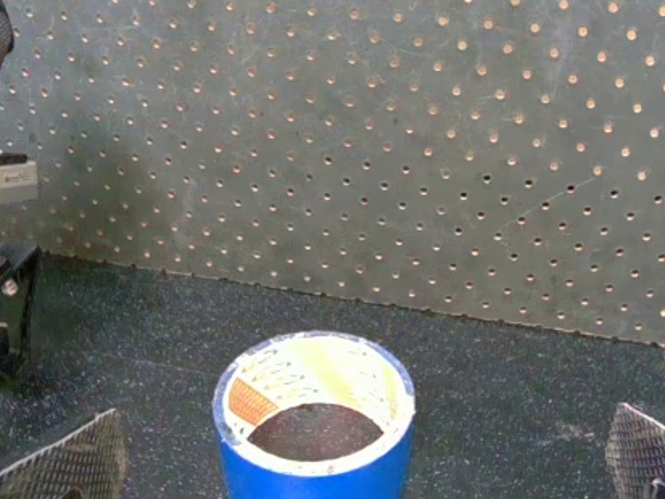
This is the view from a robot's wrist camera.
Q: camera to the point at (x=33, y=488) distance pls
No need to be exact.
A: 3 in
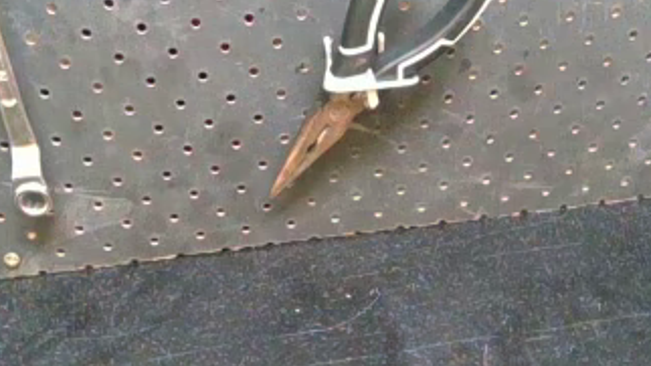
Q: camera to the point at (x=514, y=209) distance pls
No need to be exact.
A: 16 in
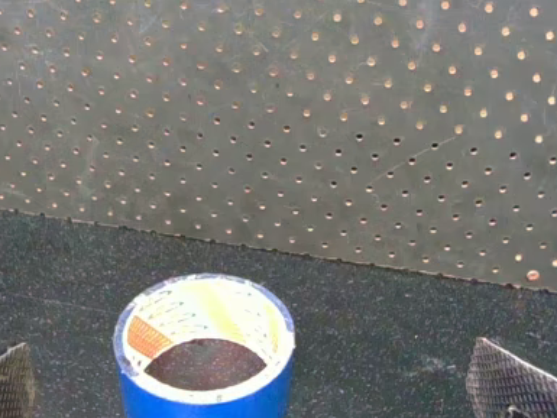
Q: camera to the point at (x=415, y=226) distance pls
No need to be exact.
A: 14 in
